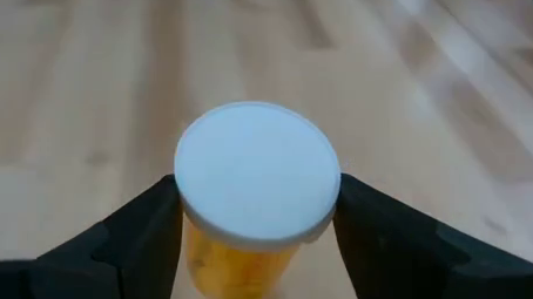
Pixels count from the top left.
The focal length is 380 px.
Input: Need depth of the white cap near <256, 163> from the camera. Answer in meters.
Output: 0.098 meters from the camera.
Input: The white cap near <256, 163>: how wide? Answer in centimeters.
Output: That'd be about 4.2 centimeters.
